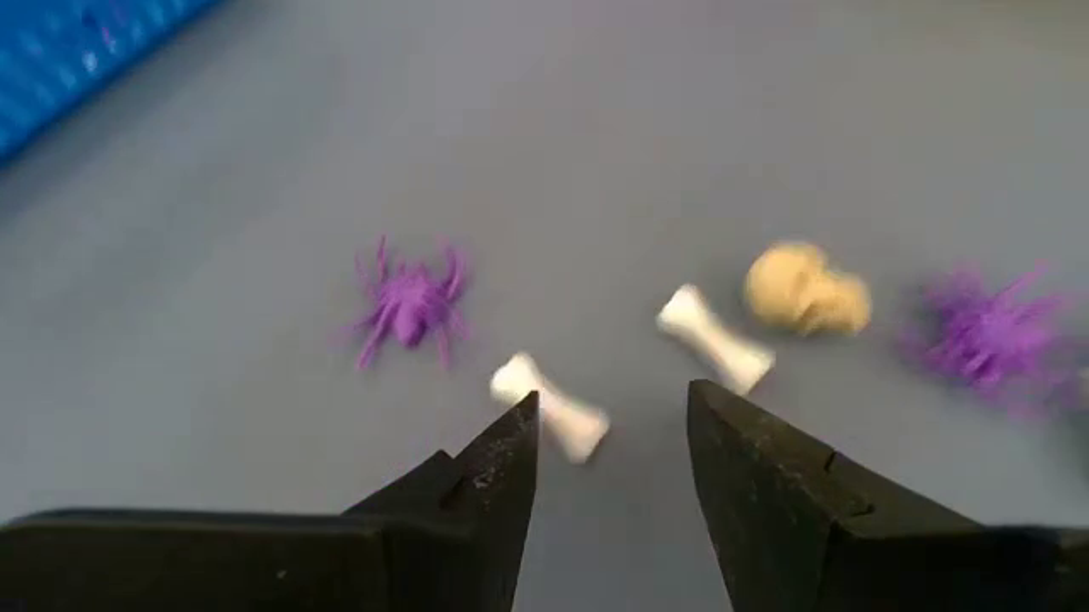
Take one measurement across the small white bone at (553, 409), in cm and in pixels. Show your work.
Physical size ≈ 2.5 cm
Endpoints: (501, 367), (598, 445)
Apparent size = sqrt((598 - 501)^2 + (445 - 367)^2) = 124 px
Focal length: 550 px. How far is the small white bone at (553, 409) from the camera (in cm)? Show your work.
Depth = focal length * physical size / apparent size = 550 * 2.5 / 124 = 11.1 cm
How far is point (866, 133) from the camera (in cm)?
13.8
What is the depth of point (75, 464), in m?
0.11
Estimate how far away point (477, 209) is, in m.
0.13
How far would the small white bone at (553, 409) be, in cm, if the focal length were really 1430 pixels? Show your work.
Depth = focal length * physical size / apparent size = 1430 * 2.5 / 124 = 28.8 cm
